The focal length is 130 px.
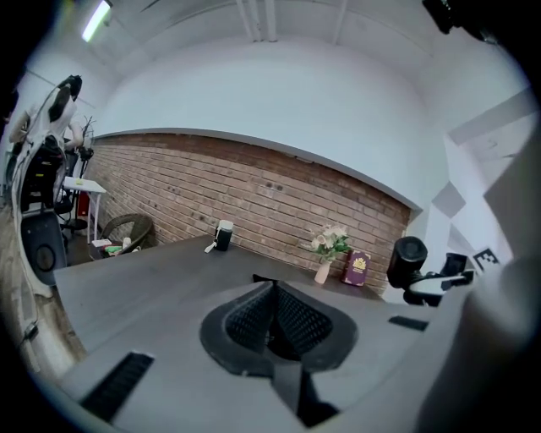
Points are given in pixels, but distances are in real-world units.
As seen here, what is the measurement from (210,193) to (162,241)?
0.613 m

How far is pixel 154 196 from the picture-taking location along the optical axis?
886mm

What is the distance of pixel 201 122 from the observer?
721 millimetres

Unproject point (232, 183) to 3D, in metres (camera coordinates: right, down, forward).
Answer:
(-0.270, -0.225, 0.837)

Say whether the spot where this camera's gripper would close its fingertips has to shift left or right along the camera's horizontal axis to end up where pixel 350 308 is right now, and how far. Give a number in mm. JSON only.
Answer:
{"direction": "right", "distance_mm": 316}

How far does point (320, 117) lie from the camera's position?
0.659m

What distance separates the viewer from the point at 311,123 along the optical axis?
26.14 inches

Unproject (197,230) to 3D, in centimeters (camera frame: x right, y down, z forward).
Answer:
(-53.7, 10.0, 84.8)

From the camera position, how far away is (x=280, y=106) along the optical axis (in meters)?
0.679

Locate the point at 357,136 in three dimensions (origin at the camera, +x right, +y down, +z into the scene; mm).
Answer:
(550, -511, 640)

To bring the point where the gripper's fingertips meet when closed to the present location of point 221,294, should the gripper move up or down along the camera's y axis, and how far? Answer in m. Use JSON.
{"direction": "down", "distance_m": 0.179}

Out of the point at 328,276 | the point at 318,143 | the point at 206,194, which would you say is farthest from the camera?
the point at 206,194

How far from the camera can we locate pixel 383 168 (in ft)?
2.057

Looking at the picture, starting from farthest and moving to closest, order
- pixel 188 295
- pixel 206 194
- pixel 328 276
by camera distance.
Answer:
pixel 206 194 → pixel 328 276 → pixel 188 295

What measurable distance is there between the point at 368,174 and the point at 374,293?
75.6cm

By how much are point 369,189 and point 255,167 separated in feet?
2.695

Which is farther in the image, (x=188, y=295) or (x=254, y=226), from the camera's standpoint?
(x=254, y=226)

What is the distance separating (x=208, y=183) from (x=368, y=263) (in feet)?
4.060

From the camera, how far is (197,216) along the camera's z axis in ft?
2.789

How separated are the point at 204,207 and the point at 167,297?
70.6 centimetres

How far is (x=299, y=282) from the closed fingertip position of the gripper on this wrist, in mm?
556

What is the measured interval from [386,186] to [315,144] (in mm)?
522

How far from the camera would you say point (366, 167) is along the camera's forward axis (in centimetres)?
63.8

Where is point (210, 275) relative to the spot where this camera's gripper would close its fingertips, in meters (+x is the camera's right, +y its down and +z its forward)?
(-0.227, 0.156, 0.296)

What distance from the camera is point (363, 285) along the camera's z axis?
72.6cm

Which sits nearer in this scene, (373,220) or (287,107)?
(287,107)
